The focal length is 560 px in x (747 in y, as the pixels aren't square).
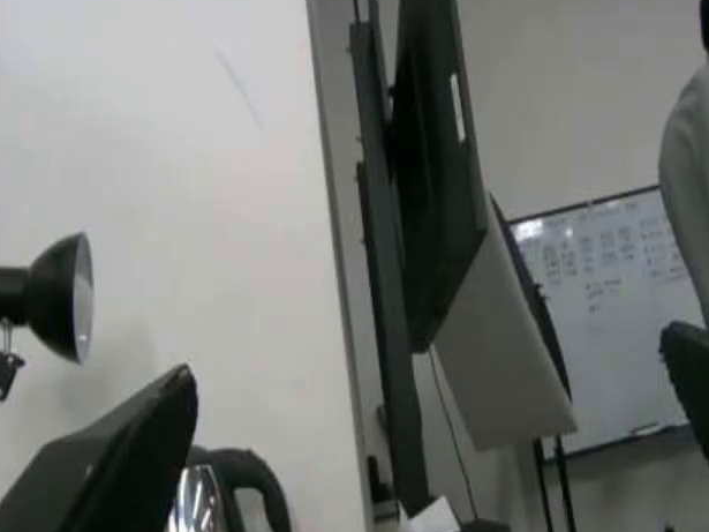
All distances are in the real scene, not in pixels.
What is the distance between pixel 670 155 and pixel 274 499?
112.2 cm

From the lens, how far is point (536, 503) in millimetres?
2931

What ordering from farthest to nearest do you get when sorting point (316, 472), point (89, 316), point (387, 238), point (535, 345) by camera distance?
point (535, 345) > point (387, 238) > point (316, 472) > point (89, 316)

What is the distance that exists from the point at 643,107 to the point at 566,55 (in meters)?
0.51

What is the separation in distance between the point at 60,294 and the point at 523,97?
3.17m

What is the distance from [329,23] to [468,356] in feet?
7.06

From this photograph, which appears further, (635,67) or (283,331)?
(635,67)

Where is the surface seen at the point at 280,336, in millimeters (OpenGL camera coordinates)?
(-106, -78, -820)

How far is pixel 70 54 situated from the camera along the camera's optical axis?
90.4 cm

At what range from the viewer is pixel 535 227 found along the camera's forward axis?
2.82 meters

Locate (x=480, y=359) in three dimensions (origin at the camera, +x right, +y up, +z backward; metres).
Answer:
(0.441, -0.246, -1.924)

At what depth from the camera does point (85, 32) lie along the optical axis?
0.91 metres

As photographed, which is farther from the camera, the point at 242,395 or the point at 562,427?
the point at 562,427

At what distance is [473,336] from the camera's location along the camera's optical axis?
75.72 inches

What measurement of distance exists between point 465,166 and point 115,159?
524mm

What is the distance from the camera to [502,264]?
1746 millimetres

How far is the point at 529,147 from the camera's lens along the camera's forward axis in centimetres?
330.7

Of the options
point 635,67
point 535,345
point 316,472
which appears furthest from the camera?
point 635,67

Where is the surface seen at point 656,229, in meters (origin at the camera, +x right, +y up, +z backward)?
(1.550, 0.141, -2.801)

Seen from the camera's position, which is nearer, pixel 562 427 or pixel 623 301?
pixel 562 427

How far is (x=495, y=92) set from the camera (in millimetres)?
3395

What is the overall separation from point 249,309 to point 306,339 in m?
0.09

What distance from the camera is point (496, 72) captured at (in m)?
3.42
